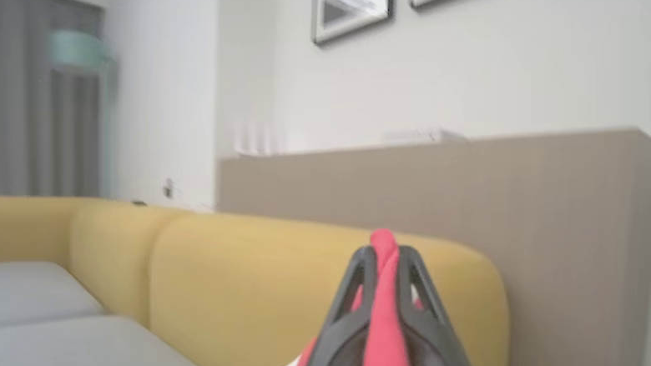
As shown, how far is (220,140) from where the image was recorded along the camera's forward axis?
1.77 meters

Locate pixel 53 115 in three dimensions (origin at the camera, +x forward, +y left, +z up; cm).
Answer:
(308.8, 185.3, 45.5)

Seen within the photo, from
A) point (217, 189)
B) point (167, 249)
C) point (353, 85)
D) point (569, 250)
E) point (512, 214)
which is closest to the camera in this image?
point (569, 250)

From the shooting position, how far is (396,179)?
0.98 metres

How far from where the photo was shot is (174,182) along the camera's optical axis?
2.08m

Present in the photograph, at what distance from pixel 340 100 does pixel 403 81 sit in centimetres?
30.7

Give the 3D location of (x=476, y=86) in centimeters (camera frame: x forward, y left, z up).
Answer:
(112.1, -42.3, 27.2)

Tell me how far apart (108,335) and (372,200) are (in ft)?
2.52

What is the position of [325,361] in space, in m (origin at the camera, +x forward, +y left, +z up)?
(0.068, 0.000, -0.031)

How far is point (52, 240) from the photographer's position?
89.55 inches

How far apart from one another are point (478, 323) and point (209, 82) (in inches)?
60.07

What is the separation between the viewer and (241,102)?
183.1 cm

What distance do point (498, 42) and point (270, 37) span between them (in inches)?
44.81

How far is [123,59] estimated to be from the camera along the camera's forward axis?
2835 millimetres

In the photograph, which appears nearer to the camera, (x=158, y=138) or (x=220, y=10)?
(x=220, y=10)

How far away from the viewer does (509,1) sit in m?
1.06

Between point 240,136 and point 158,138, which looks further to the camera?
point 158,138

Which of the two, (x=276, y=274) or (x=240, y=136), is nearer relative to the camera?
(x=276, y=274)

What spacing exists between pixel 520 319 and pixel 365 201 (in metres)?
0.49

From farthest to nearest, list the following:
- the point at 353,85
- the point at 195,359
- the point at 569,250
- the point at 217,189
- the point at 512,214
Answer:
the point at 217,189
the point at 353,85
the point at 195,359
the point at 512,214
the point at 569,250

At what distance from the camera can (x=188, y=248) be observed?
118.5 centimetres

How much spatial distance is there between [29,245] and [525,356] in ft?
7.92

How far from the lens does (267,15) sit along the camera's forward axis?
6.332 feet
